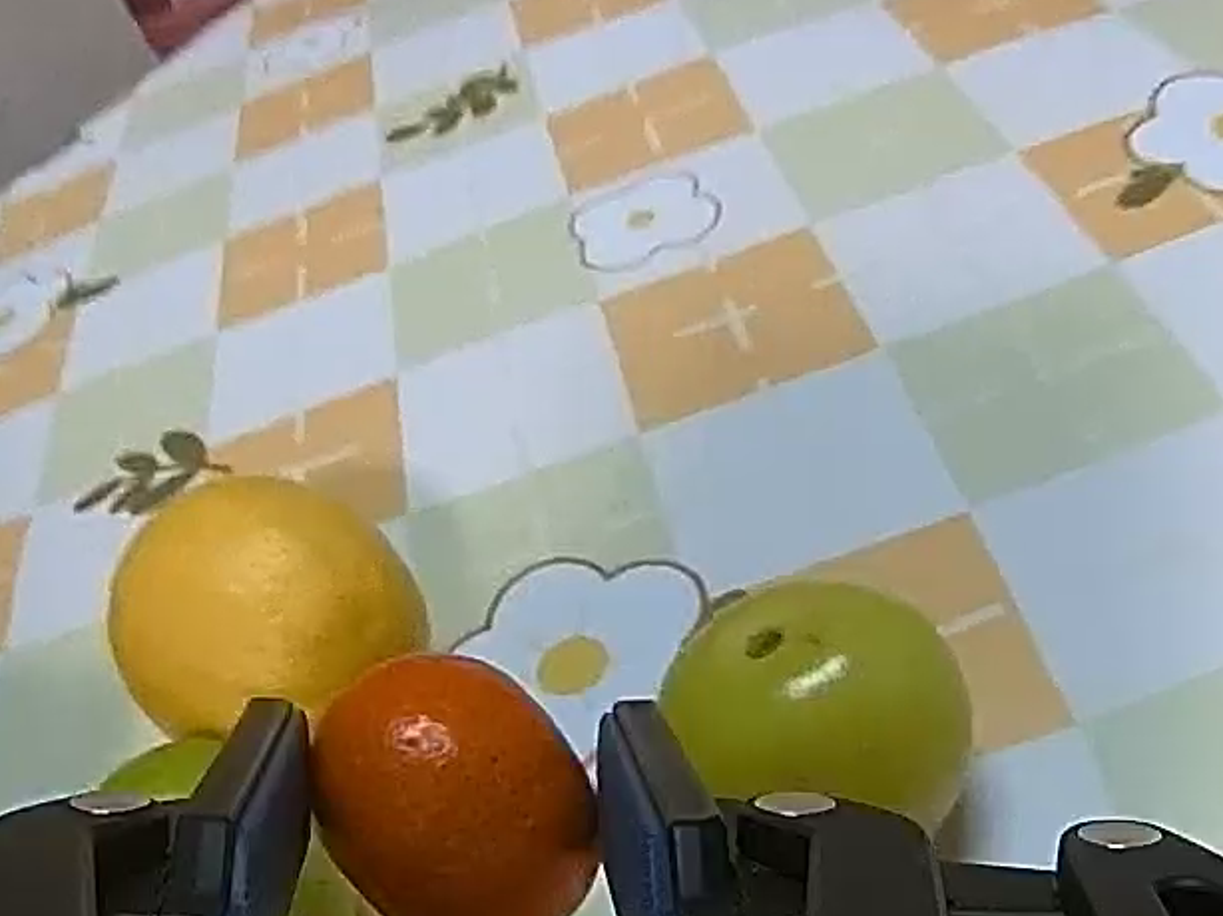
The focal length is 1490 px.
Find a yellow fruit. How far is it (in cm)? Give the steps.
Position in the image: (249, 584)
Opposite edges: (124, 681), (370, 527)
Apparent size = √((370 - 124)² + (681 - 527)²) = 290 px
Real size ≈ 5.5 cm
Depth = focal length × real size / apparent size = 1490 × 5.5 / 290 = 28.3 cm
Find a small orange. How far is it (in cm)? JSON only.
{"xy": [461, 819], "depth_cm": 13.7}
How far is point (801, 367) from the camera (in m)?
0.321
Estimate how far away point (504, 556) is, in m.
0.314
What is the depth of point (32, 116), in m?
1.283
